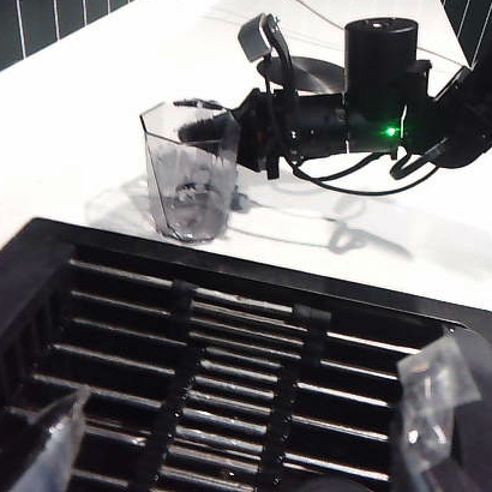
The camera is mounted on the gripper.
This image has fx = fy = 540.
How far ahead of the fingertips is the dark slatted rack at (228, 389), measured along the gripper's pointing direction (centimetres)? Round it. Approx. 24 centimetres.
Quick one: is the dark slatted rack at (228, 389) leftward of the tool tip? Yes.
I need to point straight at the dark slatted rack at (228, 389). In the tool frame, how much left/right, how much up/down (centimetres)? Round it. Left 4 centimetres / down 26 centimetres.
